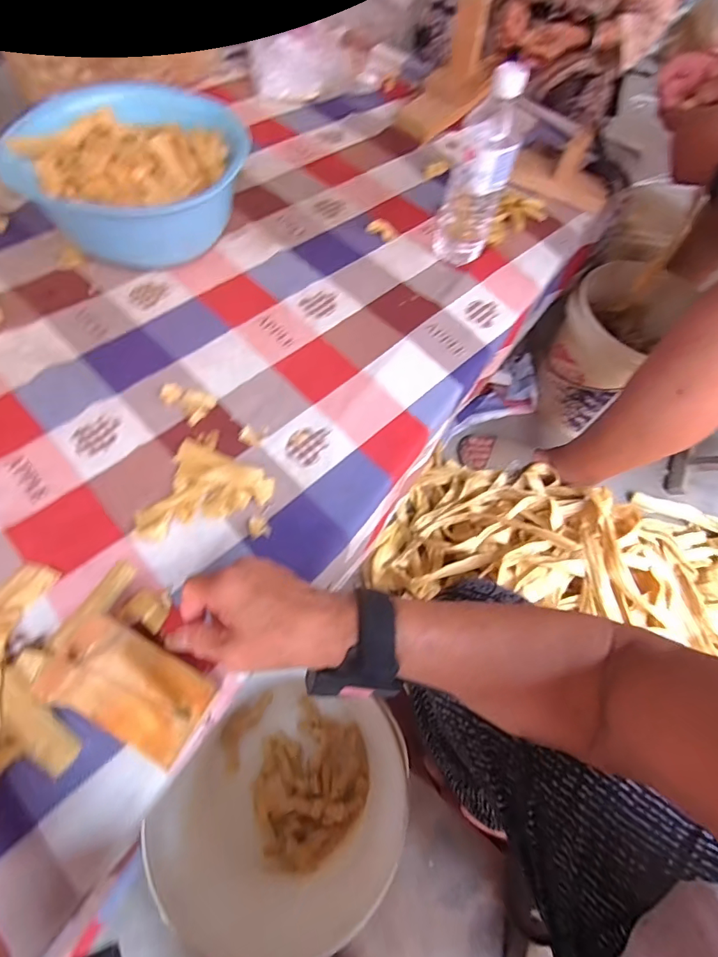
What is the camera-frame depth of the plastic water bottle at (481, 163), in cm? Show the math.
Opposite edges: (515, 62), (448, 263)
Real span across the view ≈ 26.8 cm
Apparent span = √((515 - 448)² + (263 - 62)²) = 212 px
Focal length ≈ 450 px
Distance = focal length × real span / apparent span = 450 × 26.8 / 212 = 56.9 cm
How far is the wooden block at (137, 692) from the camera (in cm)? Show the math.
Opposite edges: (55, 648), (195, 730)
Real span across the view ≈ 11.8 cm
Apparent span = √((195 - 55)² + (730 - 648)²) = 162 px
Distance = focal length × real span / apparent span = 450 × 11.8 / 162 = 32.8 cm
